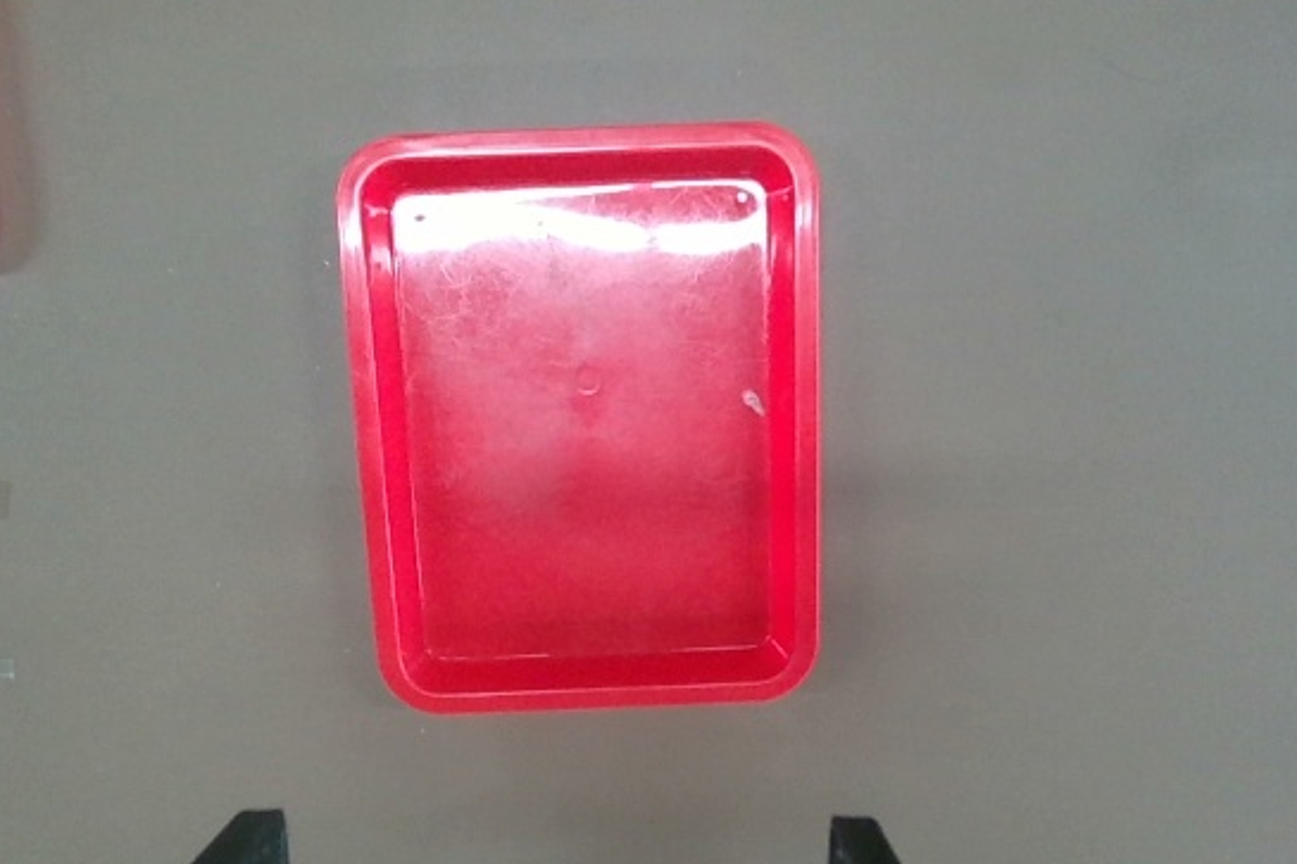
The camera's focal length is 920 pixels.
Could you tell me the width of the tray at (584, 308)?
[1] 0.516m
[2] 0.367m
[3] 0.186m
[4] 0.261m
4
